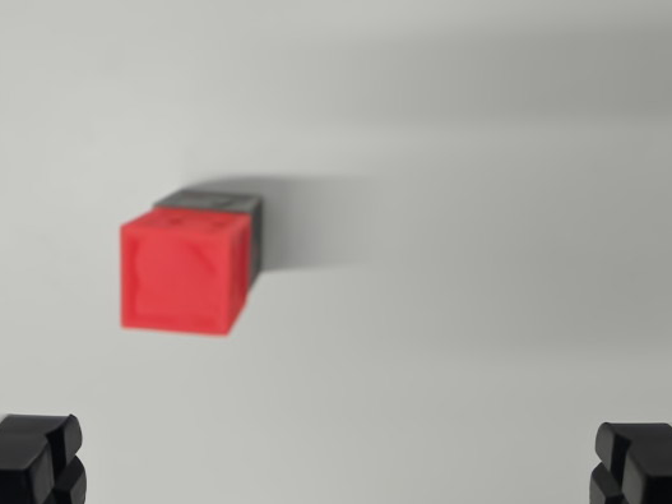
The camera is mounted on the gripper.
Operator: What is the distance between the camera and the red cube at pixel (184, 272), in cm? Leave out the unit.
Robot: 32.6
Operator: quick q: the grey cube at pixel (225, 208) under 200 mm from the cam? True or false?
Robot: False
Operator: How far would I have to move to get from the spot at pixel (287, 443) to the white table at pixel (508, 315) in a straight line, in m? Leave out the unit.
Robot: 0.180
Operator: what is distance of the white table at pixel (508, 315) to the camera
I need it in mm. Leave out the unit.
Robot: 429
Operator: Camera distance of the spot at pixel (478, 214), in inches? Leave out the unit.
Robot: 16.3
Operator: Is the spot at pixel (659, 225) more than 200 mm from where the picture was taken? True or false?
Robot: True
